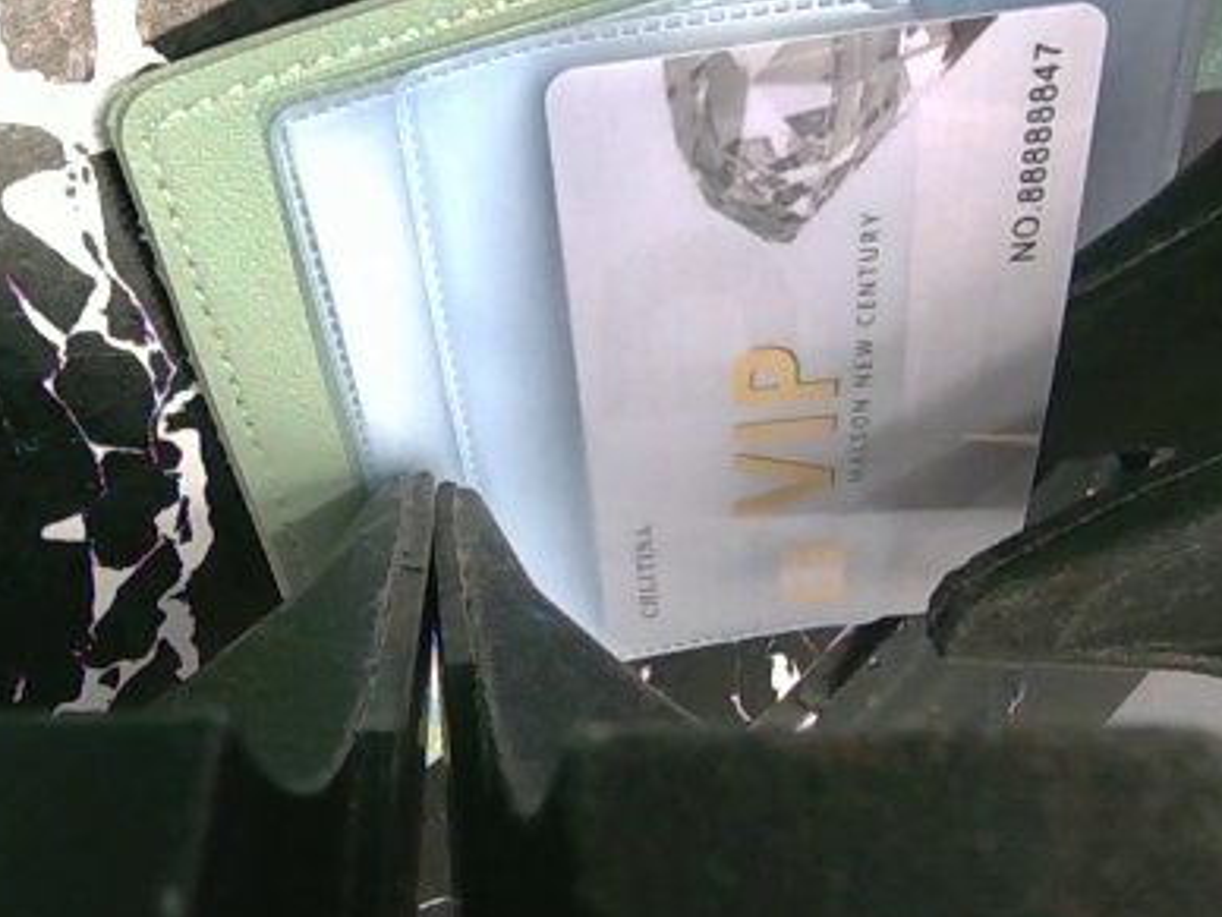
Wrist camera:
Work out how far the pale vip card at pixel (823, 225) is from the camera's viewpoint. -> 13.1 cm.
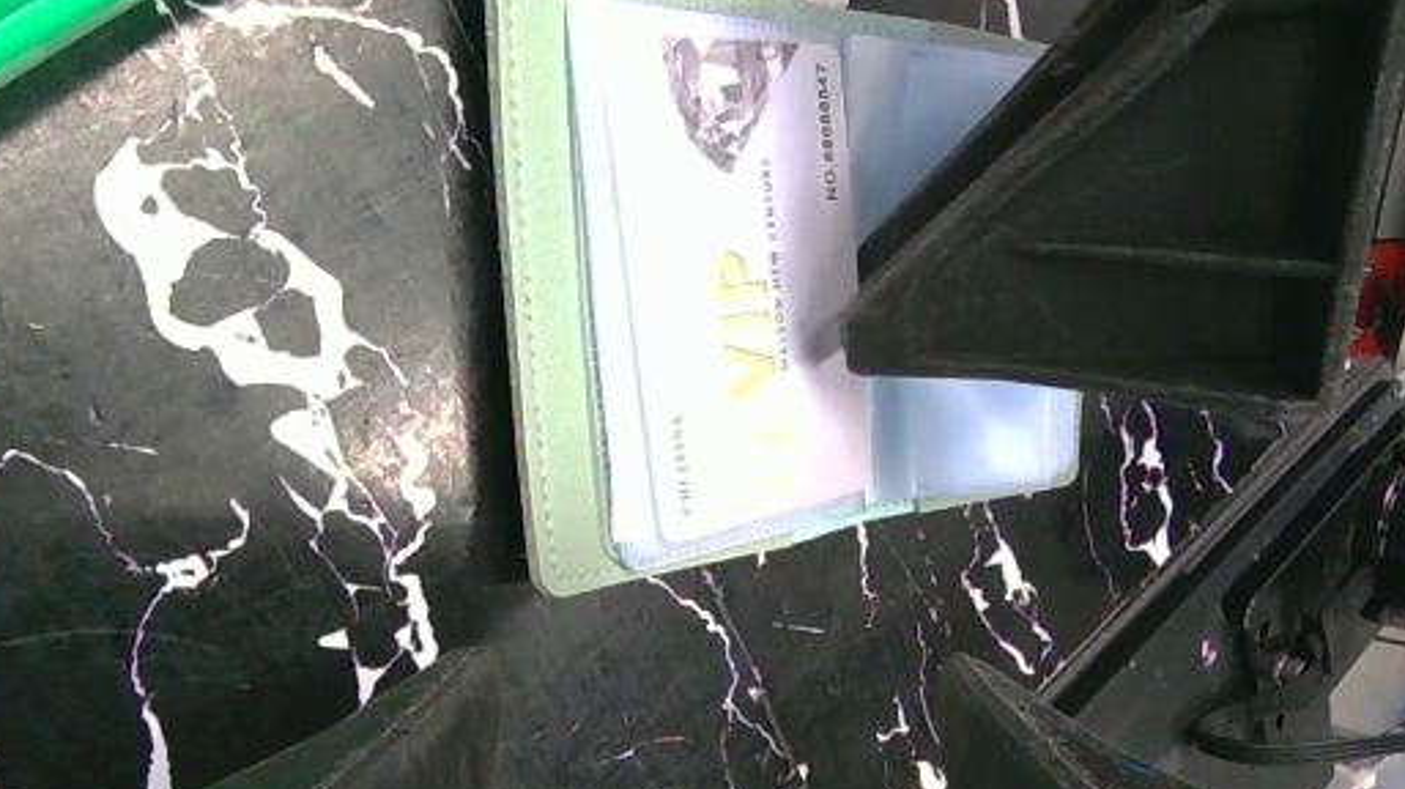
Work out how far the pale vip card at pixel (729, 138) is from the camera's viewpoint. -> 19.2 cm.
